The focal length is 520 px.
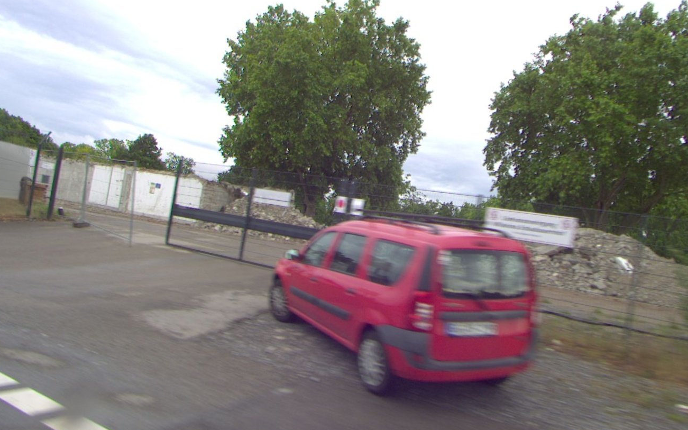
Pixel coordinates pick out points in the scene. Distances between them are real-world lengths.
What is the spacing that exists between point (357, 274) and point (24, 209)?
43.8 ft

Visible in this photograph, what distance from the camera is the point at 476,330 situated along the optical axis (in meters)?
4.64

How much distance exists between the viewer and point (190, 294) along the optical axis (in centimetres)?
878

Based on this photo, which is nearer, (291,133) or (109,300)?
(109,300)

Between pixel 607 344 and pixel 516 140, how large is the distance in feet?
120

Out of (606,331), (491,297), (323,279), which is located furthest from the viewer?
(606,331)

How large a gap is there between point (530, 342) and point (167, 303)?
5.40 meters

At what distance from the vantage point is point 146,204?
3031cm

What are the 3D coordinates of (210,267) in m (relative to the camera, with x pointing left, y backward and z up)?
(2.79, -11.11, -1.06)

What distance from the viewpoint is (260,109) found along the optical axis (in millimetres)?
48196

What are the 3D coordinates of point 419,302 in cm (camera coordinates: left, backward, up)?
(-66, -450, -73)

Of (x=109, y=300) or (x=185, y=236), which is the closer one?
(x=109, y=300)

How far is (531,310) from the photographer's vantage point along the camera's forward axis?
16.5ft

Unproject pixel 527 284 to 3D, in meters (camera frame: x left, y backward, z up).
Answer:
(-1.81, -5.02, -0.66)

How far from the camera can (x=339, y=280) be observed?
19.1 feet

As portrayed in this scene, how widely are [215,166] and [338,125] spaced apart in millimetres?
36442

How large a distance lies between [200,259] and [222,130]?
40.5m

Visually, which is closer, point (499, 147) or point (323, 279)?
point (323, 279)

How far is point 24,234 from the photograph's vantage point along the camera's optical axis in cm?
1342

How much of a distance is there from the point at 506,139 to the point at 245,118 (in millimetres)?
23510

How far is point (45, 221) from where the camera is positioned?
15.5 m

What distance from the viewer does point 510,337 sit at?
4.83m

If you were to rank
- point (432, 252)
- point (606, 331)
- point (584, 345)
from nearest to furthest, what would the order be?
point (432, 252) < point (584, 345) < point (606, 331)
